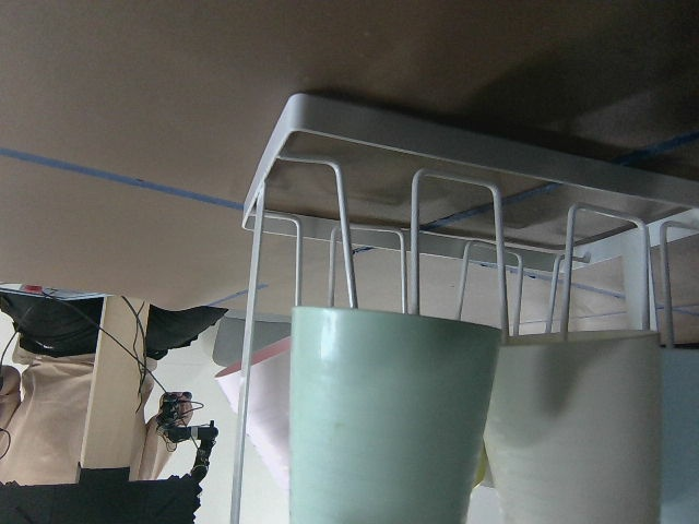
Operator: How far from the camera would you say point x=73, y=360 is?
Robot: approx. 59.0 in
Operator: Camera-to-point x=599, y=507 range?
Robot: approx. 7.0 in
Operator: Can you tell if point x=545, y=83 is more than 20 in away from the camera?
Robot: no
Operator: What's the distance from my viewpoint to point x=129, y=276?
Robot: approx. 20.1 in
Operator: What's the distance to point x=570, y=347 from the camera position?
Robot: approx. 7.1 in
